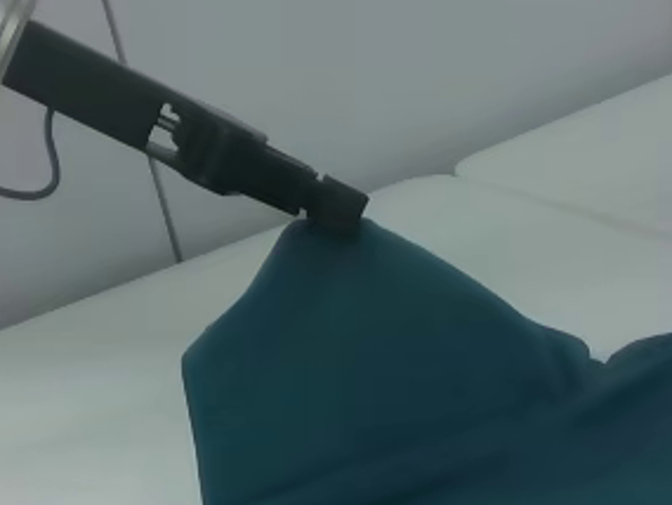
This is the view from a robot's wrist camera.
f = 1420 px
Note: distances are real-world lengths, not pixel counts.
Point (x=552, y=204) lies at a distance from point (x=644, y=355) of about 0.24m.
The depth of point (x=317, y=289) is 0.55m.
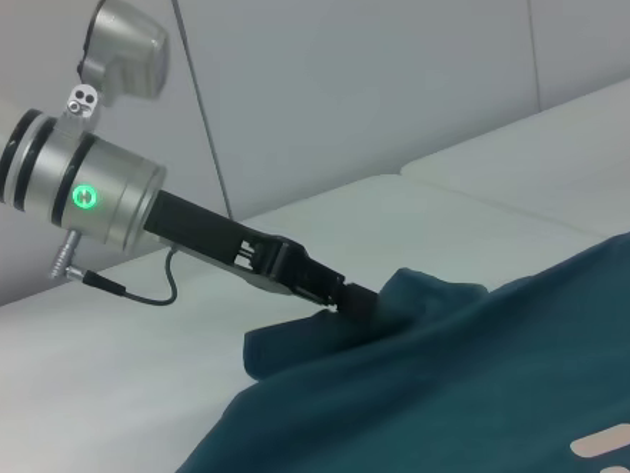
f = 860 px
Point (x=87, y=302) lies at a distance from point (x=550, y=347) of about 0.42m.
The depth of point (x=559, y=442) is 0.43m.
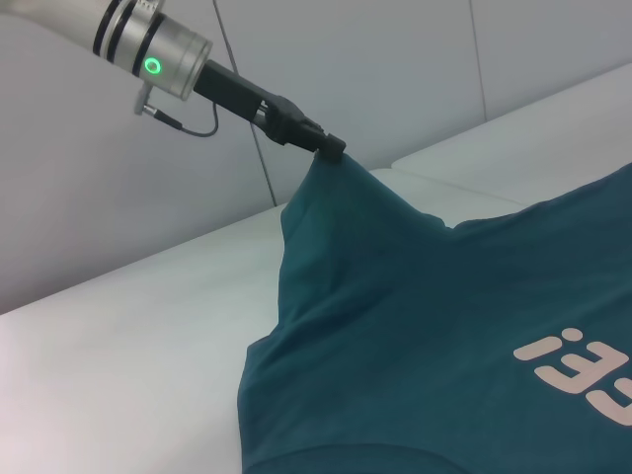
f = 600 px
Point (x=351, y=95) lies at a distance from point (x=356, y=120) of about 0.04m.
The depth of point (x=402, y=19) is 0.89m.
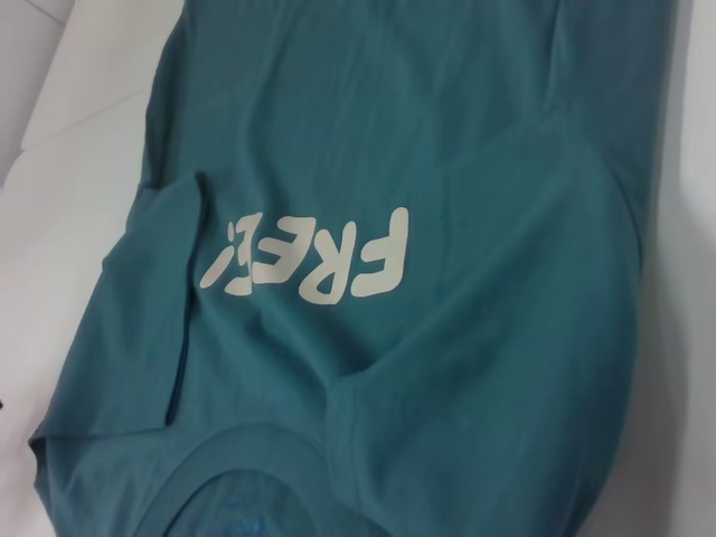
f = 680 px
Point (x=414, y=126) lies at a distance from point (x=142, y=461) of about 0.26m.
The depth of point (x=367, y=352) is 0.33m.
